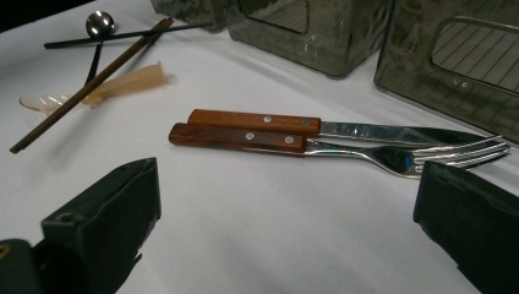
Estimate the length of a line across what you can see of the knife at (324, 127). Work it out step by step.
Physical span ≈ 18.4 cm
Opposite edges: (190, 116), (474, 141)
Apparent span = √((474 - 190)² + (141 - 116)²) = 285 px
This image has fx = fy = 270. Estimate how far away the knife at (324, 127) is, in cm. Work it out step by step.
Depth = focal length · physical span / apparent span = 270 · 18.4 / 285 = 17.4 cm
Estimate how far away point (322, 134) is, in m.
0.176
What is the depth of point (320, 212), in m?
0.145
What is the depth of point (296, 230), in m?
0.140
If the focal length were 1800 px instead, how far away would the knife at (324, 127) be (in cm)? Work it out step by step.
Depth = focal length · physical span / apparent span = 1800 · 18.4 / 285 = 116.2 cm
